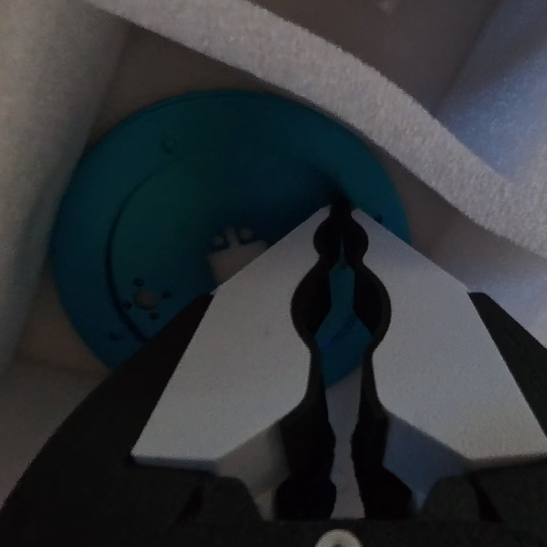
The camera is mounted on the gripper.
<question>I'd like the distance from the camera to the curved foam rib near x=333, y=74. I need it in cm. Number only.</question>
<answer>7.9</answer>
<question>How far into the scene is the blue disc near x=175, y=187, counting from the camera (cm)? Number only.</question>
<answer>14.4</answer>
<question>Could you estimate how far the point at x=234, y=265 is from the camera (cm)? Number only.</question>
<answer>15.5</answer>
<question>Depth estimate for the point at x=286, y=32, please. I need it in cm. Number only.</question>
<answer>7.6</answer>
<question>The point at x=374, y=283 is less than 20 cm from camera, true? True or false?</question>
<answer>true</answer>
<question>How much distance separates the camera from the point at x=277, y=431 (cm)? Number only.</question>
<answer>7.0</answer>
